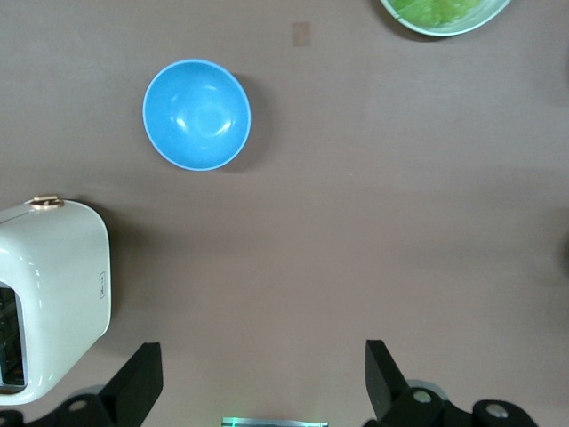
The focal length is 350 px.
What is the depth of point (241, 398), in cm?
61.1
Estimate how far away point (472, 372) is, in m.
0.597
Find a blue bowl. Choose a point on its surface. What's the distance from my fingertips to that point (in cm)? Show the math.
Where the fingertips would meet: pixel (265, 347), depth ≈ 16.4 cm
Blue bowl: pixel (196, 110), depth ≈ 47.5 cm
Ahead = object depth − fingertip depth = 47.5 − 16.4 = 31.1 cm
Right of the fingertips ≈ -11.4 cm
Down from the fingertips ≈ -20.9 cm
Total distance = √(ahead² + right² + down²) = √(31.1² + (-11.4)² + (-20.9)²) = 39.2 cm
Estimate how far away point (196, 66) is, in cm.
42.9
